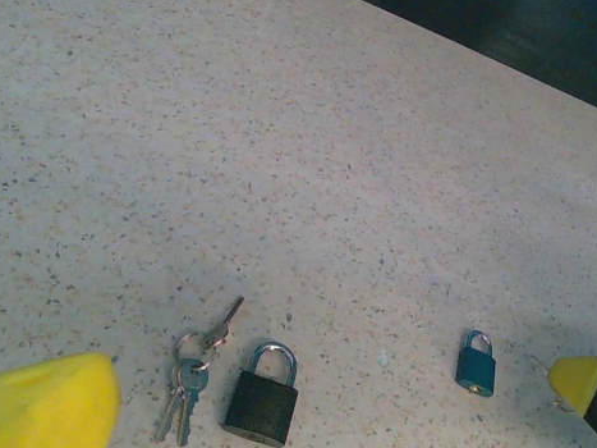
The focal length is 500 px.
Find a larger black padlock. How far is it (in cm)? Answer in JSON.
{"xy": [261, 410], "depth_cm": 24.5}
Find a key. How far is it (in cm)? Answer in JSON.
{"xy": [193, 380], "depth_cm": 24.6}
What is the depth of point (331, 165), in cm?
38.7
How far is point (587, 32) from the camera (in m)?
0.605
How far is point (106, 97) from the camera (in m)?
0.329
